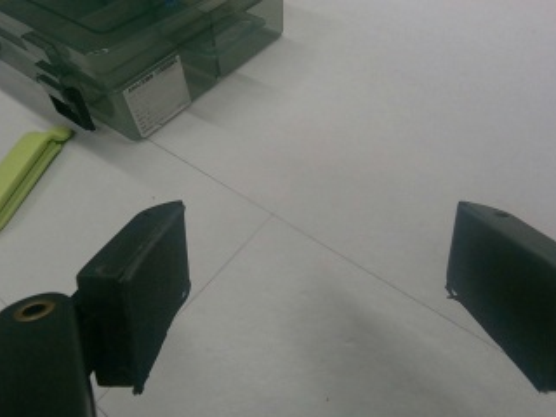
A hand reaching in from which edge of the photo is more likely to knock the box at pixel (122, 58), left or right?
a: right
b: left
=> b
Where would you grab the box at pixel (122, 58), its left or right side, to pull it out toward the nearest side edge of the image?
a: left
b: right
=> a
